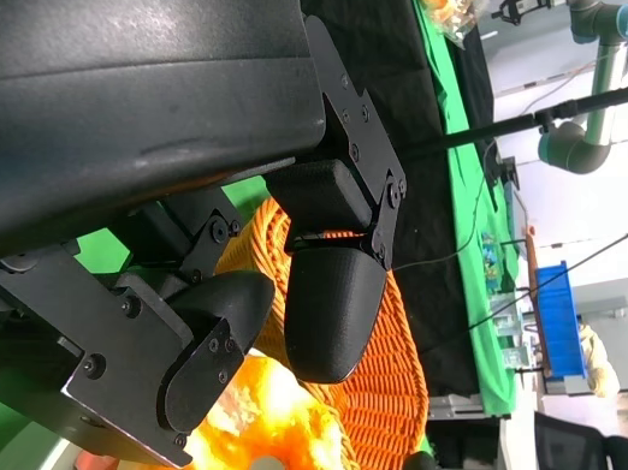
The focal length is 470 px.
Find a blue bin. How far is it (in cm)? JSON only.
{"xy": [554, 297], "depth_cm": 107.0}
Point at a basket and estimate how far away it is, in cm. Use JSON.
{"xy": [380, 404], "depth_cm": 51.0}
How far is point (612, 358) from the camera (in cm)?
136.0
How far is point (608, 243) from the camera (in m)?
2.032
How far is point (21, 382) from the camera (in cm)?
7.7
